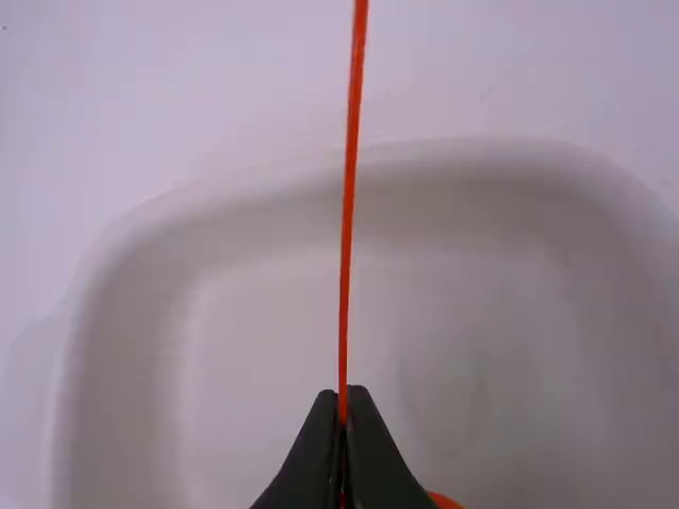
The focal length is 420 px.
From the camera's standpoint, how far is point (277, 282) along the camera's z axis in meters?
0.169

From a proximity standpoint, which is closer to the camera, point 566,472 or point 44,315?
point 566,472

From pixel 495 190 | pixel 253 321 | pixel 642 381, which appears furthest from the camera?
pixel 253 321

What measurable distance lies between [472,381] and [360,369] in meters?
0.039

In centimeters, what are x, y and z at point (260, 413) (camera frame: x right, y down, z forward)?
(-3.1, 5.8, 15.8)

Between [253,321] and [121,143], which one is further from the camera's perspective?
[121,143]

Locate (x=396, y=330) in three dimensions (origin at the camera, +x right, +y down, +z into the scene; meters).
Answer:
(0.020, 0.025, 0.150)

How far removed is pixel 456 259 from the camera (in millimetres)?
148

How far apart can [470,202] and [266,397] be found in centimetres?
10.3

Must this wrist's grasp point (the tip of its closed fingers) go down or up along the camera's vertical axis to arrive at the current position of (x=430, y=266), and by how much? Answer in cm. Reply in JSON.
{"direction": "up", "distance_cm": 3.2}

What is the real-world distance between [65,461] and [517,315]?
0.158 meters

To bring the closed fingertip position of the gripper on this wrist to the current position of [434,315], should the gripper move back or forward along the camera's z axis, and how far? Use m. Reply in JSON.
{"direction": "forward", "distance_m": 0.052}

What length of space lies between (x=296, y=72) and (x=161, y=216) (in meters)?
0.096

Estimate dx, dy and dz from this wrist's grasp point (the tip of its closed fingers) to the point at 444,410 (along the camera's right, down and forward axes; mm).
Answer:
(34, 16, 44)

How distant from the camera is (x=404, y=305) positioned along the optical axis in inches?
5.94

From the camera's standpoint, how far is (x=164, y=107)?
0.711ft

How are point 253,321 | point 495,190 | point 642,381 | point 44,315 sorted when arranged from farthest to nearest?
1. point 44,315
2. point 253,321
3. point 495,190
4. point 642,381

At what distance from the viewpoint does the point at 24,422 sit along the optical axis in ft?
0.641

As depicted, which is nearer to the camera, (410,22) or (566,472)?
(566,472)

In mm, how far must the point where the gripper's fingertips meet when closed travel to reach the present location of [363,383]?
55

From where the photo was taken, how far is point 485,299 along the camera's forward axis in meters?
0.143

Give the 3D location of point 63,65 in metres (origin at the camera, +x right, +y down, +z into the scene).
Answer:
(-0.170, -0.119, 0.252)

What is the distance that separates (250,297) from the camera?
0.171 m

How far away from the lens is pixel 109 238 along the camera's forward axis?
15.2 centimetres

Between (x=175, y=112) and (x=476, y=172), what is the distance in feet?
0.530

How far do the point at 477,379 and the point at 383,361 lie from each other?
0.106 ft

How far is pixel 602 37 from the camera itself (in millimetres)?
155
